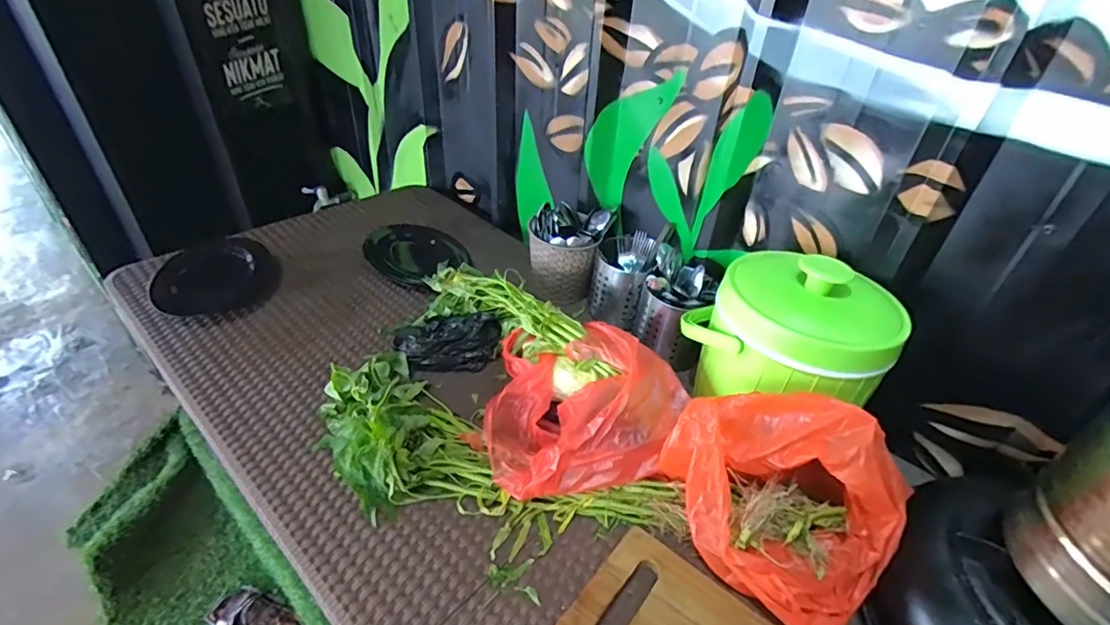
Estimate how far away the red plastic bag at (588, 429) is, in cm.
70.7
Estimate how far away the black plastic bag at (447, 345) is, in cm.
83.7
